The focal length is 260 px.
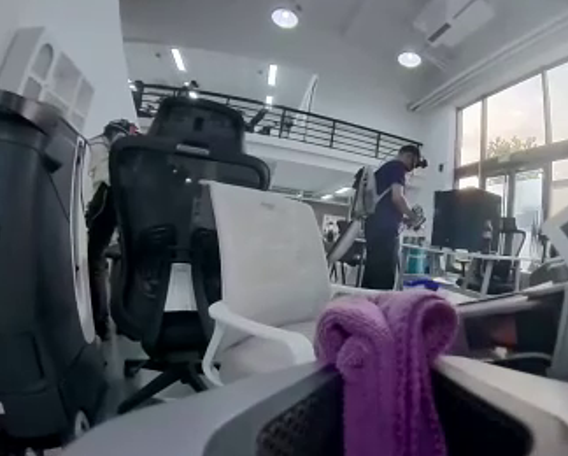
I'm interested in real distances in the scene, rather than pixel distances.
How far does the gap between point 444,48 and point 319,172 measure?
4249 mm

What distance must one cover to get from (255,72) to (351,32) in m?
2.440

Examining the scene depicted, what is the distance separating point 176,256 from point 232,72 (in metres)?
6.542

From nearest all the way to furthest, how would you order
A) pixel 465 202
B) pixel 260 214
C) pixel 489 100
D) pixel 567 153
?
pixel 260 214
pixel 465 202
pixel 567 153
pixel 489 100

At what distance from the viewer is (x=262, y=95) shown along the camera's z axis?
6.494m

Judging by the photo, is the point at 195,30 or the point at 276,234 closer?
the point at 276,234

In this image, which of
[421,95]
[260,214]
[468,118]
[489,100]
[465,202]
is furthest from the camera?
[421,95]

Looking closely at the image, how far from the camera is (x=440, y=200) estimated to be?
180.5 cm

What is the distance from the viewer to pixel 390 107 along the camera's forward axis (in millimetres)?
6291

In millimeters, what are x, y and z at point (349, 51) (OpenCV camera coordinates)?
(1319, -4300, 5668)

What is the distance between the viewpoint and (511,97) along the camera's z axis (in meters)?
3.774

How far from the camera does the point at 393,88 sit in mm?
6057

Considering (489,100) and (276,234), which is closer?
(276,234)

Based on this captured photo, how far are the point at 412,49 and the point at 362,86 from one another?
1.576 m

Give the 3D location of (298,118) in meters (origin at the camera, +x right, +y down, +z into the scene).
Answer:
(0.266, -2.700, 6.430)

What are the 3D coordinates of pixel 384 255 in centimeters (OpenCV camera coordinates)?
(77.6, 21.8, 197.1)

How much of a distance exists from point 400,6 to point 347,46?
64.45 inches

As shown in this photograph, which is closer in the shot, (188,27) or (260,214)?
(260,214)

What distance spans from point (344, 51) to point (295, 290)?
6.648 metres

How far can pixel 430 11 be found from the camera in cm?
364.6

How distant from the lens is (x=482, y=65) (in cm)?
382.8

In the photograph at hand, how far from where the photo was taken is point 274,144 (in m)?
6.111

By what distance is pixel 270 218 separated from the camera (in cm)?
88.0
